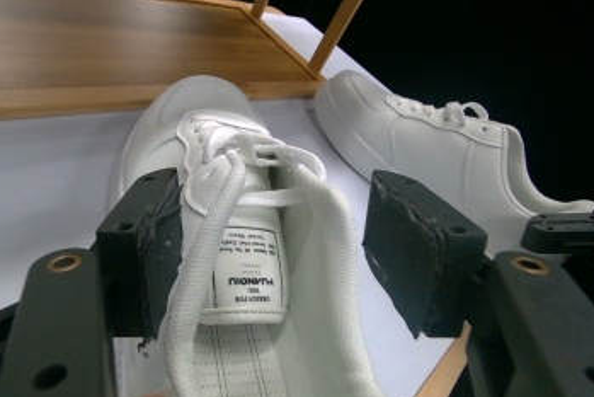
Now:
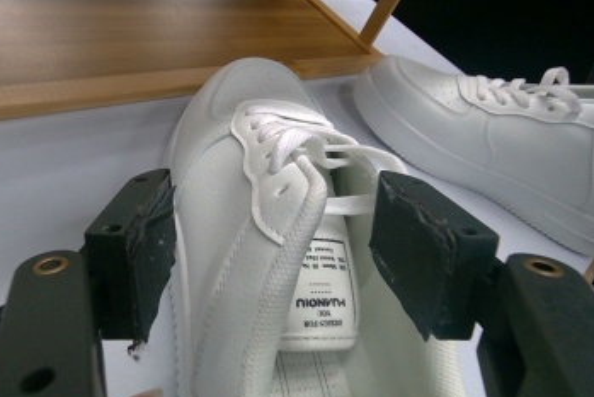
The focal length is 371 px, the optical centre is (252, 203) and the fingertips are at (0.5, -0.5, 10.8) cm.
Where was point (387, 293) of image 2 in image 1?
[309, 272]
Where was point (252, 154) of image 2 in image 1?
[192, 151]
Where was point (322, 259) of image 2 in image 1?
[253, 245]
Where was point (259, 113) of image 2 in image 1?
[203, 119]
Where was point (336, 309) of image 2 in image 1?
[264, 287]
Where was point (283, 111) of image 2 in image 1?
[224, 119]
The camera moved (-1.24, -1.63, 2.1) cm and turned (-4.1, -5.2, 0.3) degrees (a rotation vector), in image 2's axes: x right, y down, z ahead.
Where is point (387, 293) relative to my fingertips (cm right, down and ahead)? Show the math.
Match in image 1: (309, 272)
Lens distortion: small
Without the rotation = (309, 272) rotated by (4.1, 5.2, -0.3) degrees = (344, 245)
Disparity in y = 245 − 293 = -48 px
Pixels from centre = 245 − 203 = 42 px
Depth = (focal length × move down − pixels from centre × move ahead) / disparity = (371 × (-1.63) − 42 × 2.1) / (-48) = (-604.73 − 88.2) / (-48) = -692.93 / (-48) = 14.4 cm
Right of the camera = (x − centre x) × depth / focal length = (387 − 252) × 14.4 / 371 = 5.2 cm
Down from the camera = (y − centre y) × depth / focal length = (293 − 203) × 14.4 / 371 = 3.5 cm
From the fingertips = (right, down, depth) − fingertips = (5.2, 3.5, 14.4) − (0.5, -0.5, 10.8) = (4.7, 4.0, 3.6) cm
Between the fingers? no
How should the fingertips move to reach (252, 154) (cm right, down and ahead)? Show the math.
Match in image 1: (192, 151)
Lens distortion: small
Without the rotation = (192, 151) rotated by (4.1, 5.2, -0.3) degrees = (225, 125)
Disparity in y = 125 − 154 = -29 px
Pixels from centre = 125 − 203 = -78 px
Depth = (focal length × move down − pixels from centre × move ahead) / disparity = (371 × (-1.63) − (-78) × 2.1) / (-29) = (-604.73 − (-163.8)) / (-29) = -440.93 / (-29) = 15.2 cm
Right of the camera = (x − centre x) × depth / focal length = (252 − 252) × 15.2 / 371 = 0.0 cm
Down from the camera = (y − centre y) × depth / focal length = (154 − 203) × 15.2 / 371 = -2.0 cm
From the fingertips = (right, down, depth) − fingertips = (0.0, -2.0, 15.2) − (0.5, -0.5, 10.8) = (-0.5, -1.5, 4.4) cm
Between the fingers? no
